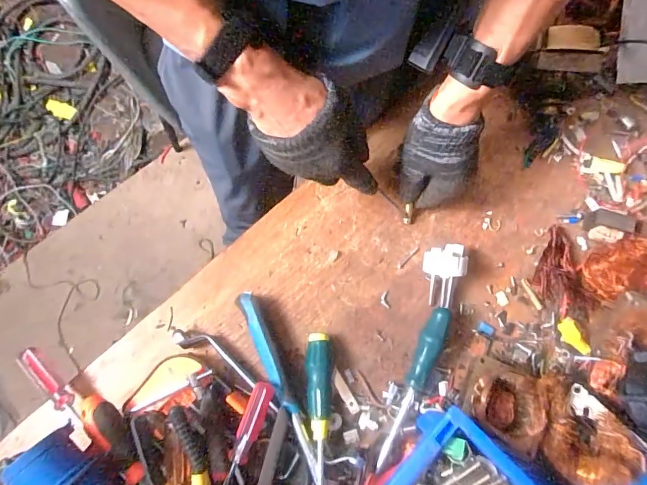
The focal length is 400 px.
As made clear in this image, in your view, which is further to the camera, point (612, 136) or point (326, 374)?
point (612, 136)

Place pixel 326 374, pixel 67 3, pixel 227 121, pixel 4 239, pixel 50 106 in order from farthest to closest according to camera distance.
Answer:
pixel 50 106 > pixel 4 239 > pixel 67 3 > pixel 227 121 > pixel 326 374

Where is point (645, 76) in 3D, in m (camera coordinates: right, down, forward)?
(0.417, -0.215, 0.506)

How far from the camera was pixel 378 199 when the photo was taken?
1.757ft

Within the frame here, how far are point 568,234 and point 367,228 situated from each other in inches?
10.23

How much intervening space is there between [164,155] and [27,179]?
45.8cm

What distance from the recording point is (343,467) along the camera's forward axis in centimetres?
44.8

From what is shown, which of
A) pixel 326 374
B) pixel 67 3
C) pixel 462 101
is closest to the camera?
pixel 462 101

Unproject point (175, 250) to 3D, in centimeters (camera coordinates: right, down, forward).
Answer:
(-48.1, 2.6, 130.8)

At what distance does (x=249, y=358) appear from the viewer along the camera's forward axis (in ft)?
1.587

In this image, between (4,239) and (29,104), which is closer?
(4,239)

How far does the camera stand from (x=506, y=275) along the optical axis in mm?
498

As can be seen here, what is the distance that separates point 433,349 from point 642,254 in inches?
10.43

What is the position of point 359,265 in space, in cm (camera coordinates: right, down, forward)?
(4.6, 3.0, 51.2)

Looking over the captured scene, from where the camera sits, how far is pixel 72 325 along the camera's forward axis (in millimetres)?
1205

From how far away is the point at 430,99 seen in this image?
41.1 cm

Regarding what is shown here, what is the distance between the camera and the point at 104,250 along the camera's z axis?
1.288 metres

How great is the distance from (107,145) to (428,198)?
133.0 centimetres

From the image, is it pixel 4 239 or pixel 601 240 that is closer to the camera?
pixel 601 240

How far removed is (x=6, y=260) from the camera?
1.275 meters

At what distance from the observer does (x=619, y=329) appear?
1.431 ft

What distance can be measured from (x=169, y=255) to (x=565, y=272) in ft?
3.740

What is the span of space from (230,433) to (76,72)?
1.561 meters
